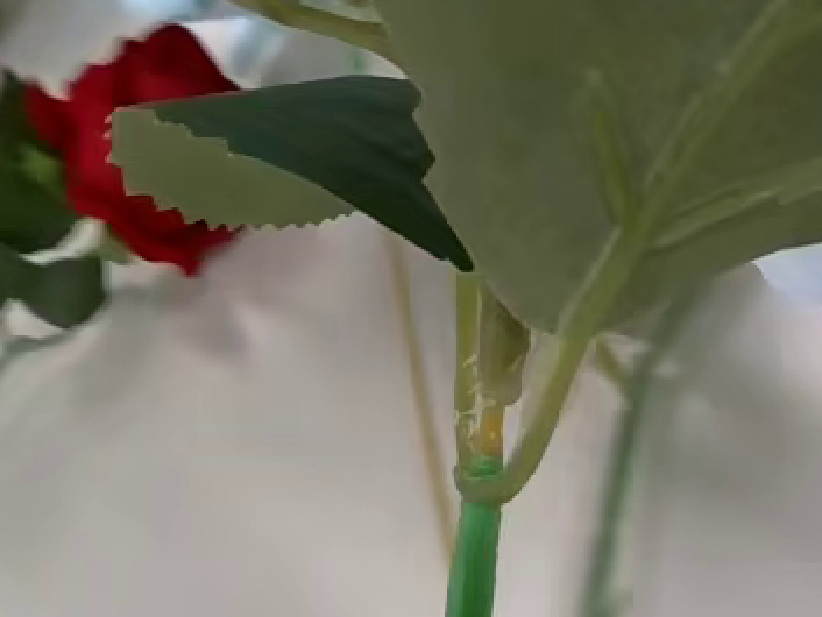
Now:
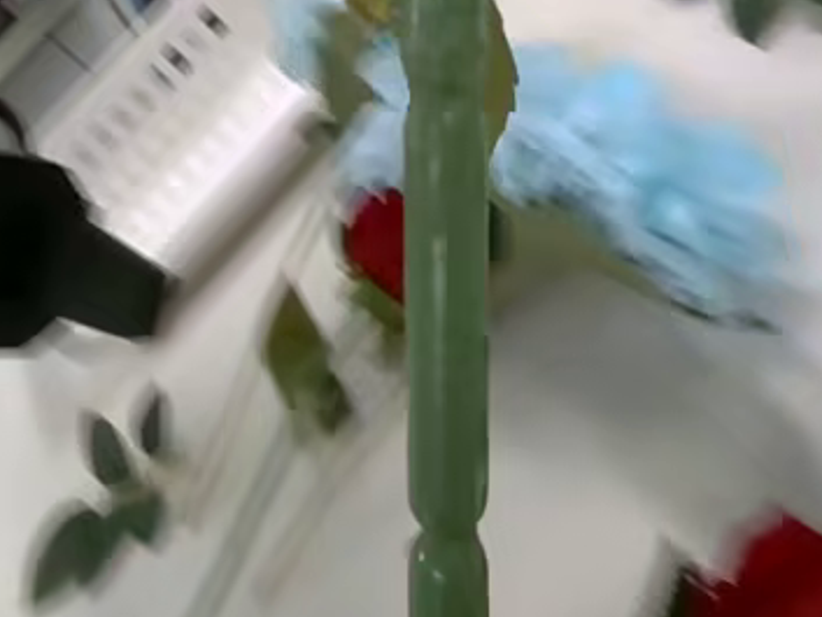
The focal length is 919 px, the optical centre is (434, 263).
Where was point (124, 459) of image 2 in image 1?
out of view
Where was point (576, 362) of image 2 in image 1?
[53, 41]
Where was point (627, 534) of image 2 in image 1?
hidden
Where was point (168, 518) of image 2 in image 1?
out of view
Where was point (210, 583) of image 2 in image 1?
out of view
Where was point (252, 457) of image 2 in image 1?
out of view
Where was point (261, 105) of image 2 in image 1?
out of view
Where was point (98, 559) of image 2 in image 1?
out of view
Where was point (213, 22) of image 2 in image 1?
out of view
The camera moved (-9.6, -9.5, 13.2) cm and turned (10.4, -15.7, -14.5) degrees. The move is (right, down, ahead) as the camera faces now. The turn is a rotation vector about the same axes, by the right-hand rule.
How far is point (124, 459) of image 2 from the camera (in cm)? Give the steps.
In image 1: out of view, so can't triangulate
Estimated depth: about 57.8 cm
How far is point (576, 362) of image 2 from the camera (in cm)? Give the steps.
In image 1: (53, 41)
Lens distortion: small
With the camera's turn undone = (53, 41) rotated by (-10.4, 15.7, 14.5) degrees = (370, 170)
Shift in x = 370 - 576 = -206 px
Pixels from centre = 370 - 434 = -64 px
Depth = (focal length * move right - pixels from centre * move ahead) / shift = (919 * (-9.6) - (-64) * 13.2) / (-206) = (-8822.4 - (-844.8)) / (-206) = -7977.6 / (-206) = 38.7 cm
